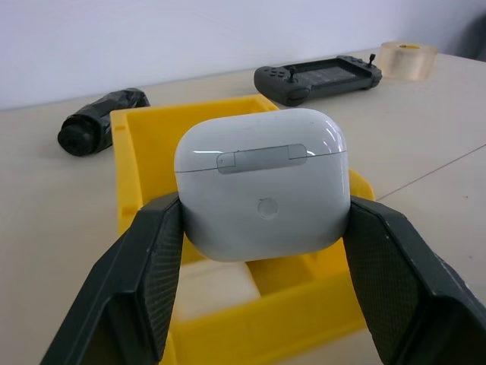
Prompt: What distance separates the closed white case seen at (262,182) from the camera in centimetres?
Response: roughly 8.7 cm

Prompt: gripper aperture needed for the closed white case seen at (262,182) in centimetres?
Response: roughly 5.1 cm

